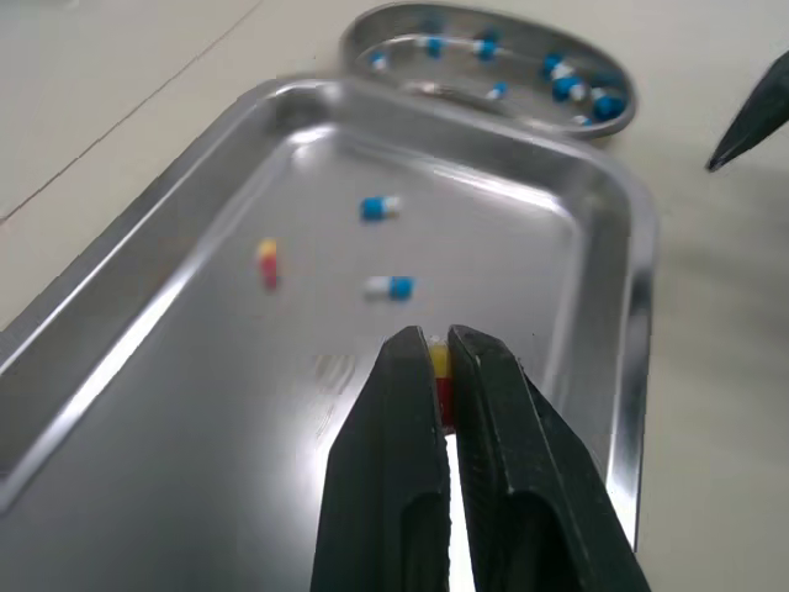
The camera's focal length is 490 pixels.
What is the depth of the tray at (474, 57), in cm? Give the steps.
Actual size ≈ 17.4 cm
Endpoints: (353, 23), (635, 104)
Size in pixels = sqrt((635 - 353)^2 + (104 - 23)^2) = 293 px
Depth = focal length * actual size / size in pixels = 490 * 17.4 / 293 = 29.1 cm
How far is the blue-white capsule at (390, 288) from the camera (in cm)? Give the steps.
Actual size ≈ 2.1 cm
Endpoints: (364, 288), (412, 288)
Size in pixels = 412 - 364 = 48 px
Depth = focal length * actual size / size in pixels = 490 * 2.1 / 48 = 21.4 cm
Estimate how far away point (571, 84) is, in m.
0.304
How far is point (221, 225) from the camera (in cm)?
22.1
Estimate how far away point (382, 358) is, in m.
0.084
